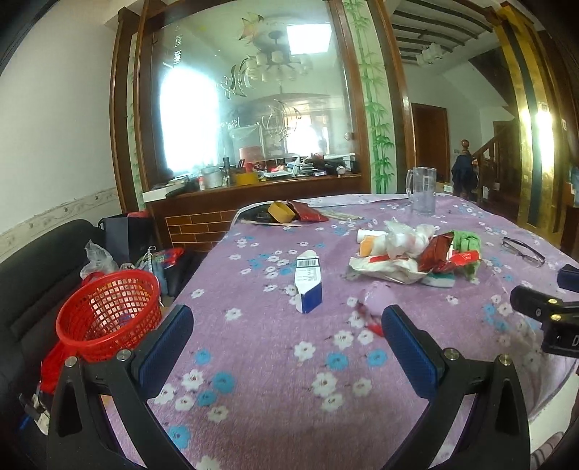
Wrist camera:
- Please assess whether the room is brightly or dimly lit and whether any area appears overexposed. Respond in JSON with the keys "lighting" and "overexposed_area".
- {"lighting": "bright", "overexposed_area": true}
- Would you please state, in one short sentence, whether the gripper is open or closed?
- The black parts at the edges are spread apart, but it cannot be confirmed that they are a gripper's jaws, so its state is unclear.
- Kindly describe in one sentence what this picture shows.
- The picture shows a room with a table covered in a floral cloth, a pile of assorted items on it, a red basket to the left, a large mirror behind, and black rounded parts in the foreground.
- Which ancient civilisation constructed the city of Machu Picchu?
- The Inca civilisation
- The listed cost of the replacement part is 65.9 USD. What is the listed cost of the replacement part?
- 65.9 USD
- How far is the blue-and-white carton @ column 308, row 286 to the point at column 319, row 294? Roughly is fine.
- Around 2 cm
